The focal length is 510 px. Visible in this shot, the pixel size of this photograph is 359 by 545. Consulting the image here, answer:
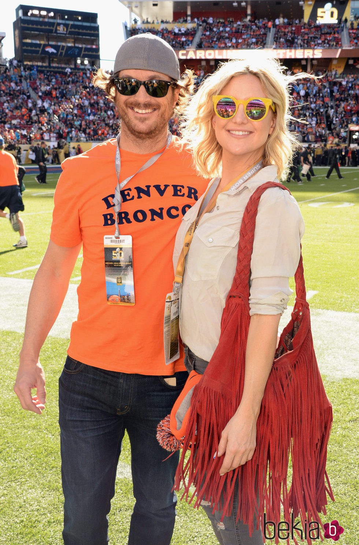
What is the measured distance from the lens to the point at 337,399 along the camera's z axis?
11.7 feet

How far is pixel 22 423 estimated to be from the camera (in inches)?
131

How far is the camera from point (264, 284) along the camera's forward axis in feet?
4.65

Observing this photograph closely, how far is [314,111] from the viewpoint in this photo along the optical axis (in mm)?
40469

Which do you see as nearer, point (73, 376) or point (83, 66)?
point (73, 376)

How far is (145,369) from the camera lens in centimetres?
184

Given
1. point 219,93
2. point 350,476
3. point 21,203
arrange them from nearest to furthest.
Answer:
point 219,93 < point 350,476 < point 21,203

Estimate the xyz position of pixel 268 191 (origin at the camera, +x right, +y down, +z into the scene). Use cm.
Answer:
(25, -23, 145)

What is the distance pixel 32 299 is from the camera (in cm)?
199

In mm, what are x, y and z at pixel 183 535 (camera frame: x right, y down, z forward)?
(18, 1222, 2383)

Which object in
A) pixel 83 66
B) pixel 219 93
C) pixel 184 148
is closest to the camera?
pixel 219 93

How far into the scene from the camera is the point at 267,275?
1411 mm

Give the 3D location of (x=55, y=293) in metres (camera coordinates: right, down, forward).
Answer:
(-0.48, 0.08, 2.01)

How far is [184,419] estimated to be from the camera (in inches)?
59.7

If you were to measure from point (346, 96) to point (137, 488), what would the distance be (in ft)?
147

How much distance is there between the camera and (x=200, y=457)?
148 centimetres

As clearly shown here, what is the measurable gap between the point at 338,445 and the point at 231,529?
5.52ft

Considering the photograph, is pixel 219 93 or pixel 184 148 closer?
pixel 219 93

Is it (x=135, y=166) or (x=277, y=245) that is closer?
(x=277, y=245)

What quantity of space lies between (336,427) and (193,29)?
54.4 meters

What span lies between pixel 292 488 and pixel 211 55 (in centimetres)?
5159

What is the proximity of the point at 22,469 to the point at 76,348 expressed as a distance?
133 centimetres

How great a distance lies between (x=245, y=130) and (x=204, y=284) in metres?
0.52
